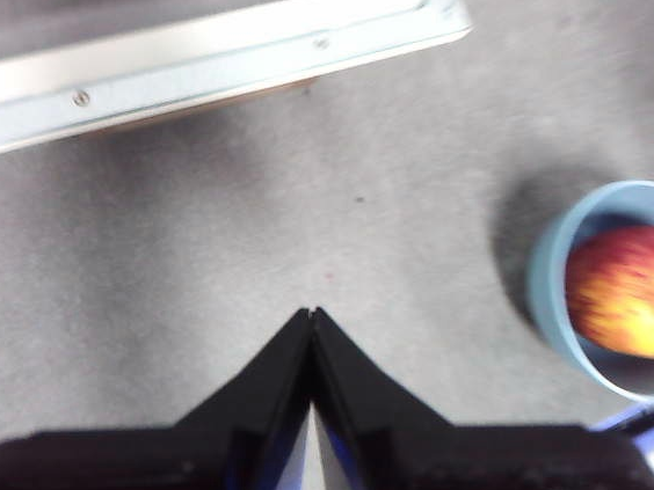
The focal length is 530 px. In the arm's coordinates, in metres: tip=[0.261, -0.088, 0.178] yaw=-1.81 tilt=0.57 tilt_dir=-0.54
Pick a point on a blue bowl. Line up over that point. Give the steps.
Blue bowl: pixel (624, 203)
Where the gripper would land: (252, 329)
Error right in the picture ~ 0.215 m
Error up in the picture ~ 0.072 m
Picture right, in the arm's axes = (cos(yaw), sin(yaw)) = (cos(-1.81), sin(-1.81)) = (-0.237, -0.972)
Picture up, in the arm's axes = (-sin(yaw), cos(yaw)) = (0.972, -0.237)
Move = error right * picture right + error up * picture up = 0.215 * (-0.237, -0.972) + 0.072 * (0.972, -0.237) = (0.019, -0.226) m
Goal = tip + move = (0.261, -0.088) + (0.019, -0.226) = (0.280, -0.314) m
Distance to move = sqrt(0.019**2 + (-0.226)**2) = 0.227 m
Already lined up (within 0.02 m)? 0.227 >= 0.02, so no
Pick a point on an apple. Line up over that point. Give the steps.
Apple: pixel (619, 272)
Where the gripper would land: (252, 329)
Error right in the picture ~ 0.182 m
Error up in the picture ~ 0.028 m
Picture right, in the arm's axes = (cos(yaw), sin(yaw)) = (cos(-1.81), sin(-1.81)) = (-0.237, -0.972)
Picture up, in the arm's axes = (-sin(yaw), cos(yaw)) = (0.972, -0.237)
Move = error right * picture right + error up * picture up = 0.182 * (-0.237, -0.972) + 0.028 * (0.972, -0.237) = (-0.016, -0.184) m
Goal = tip + move = (0.261, -0.088) + (-0.016, -0.184) = (0.245, -0.272) m
Distance to move = sqrt((-0.016)**2 + (-0.184)**2) = 0.185 m
Already lined up (within 0.02 m)? 0.185 >= 0.02, so no
